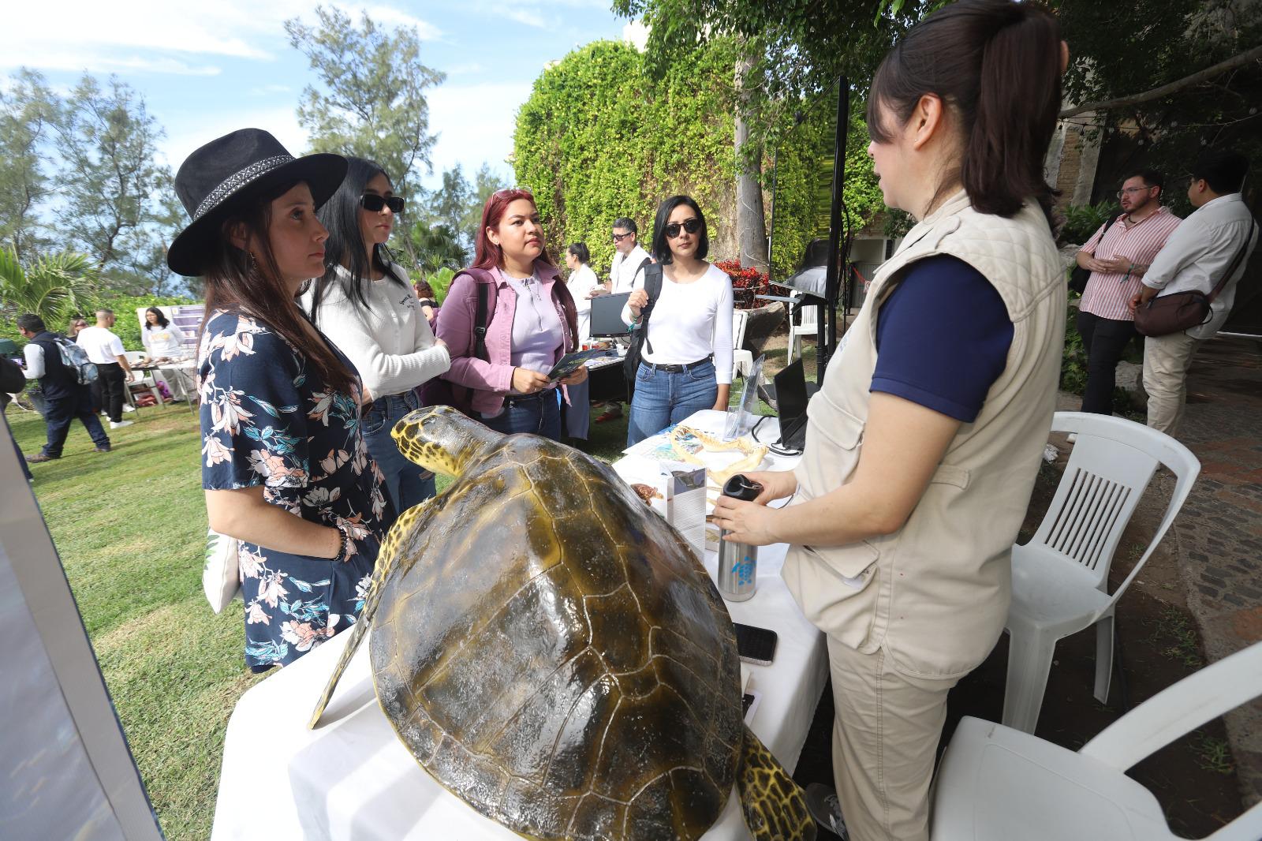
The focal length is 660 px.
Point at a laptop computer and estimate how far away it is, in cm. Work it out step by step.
Pixel: (790, 404)
Edges: (786, 366), (793, 449)
Apparent size = sqrt((793 - 786)**2 + (449 - 366)**2) = 83 px
Physical size ~ 24.6 cm
Distance from the camera = focal length * physical size / apparent size = 660 * 24.6 / 83 = 195.6 cm
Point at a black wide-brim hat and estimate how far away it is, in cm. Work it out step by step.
Pixel: (239, 183)
Edges: (167, 250), (341, 155)
Apparent size = sqrt((341 - 167)**2 + (250 - 155)**2) = 198 px
Physical size ~ 35.1 cm
Distance from the camera = focal length * physical size / apparent size = 660 * 35.1 / 198 = 117.0 cm
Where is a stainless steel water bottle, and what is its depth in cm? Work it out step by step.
Pixel: (737, 552)
Edges: (736, 600), (740, 474)
Apparent size = sqrt((740 - 736)**2 + (600 - 474)**2) = 126 px
Physical size ~ 23.9 cm
Distance from the camera = focal length * physical size / apparent size = 660 * 23.9 / 126 = 125.2 cm
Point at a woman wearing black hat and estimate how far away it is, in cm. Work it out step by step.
Pixel: (277, 394)
Edges: (243, 129), (311, 648)
Apparent size = sqrt((311 - 243)**2 + (648 - 129)**2) = 523 px
Physical size ~ 94.3 cm
Distance from the camera = focal length * physical size / apparent size = 660 * 94.3 / 523 = 119.0 cm
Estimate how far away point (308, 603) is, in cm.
127.7
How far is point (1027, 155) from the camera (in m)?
0.85
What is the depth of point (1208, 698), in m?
1.06
